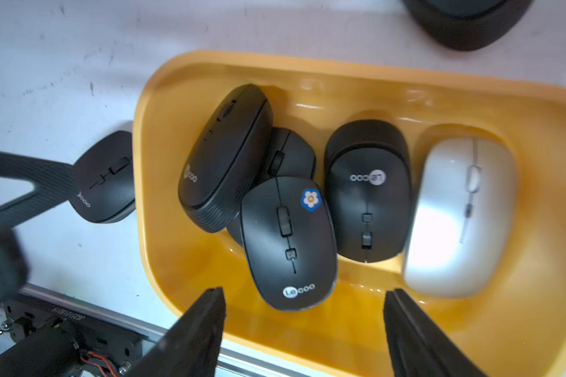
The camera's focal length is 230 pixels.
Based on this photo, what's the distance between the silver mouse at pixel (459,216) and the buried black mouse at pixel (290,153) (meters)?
0.117 m
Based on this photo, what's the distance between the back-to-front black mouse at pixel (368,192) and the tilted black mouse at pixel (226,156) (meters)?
0.091 m
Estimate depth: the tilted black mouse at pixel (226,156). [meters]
0.141 m
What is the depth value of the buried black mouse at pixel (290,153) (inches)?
6.4 in
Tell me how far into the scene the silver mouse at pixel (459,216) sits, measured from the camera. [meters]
0.145 m
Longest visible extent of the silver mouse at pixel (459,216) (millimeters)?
108 mm
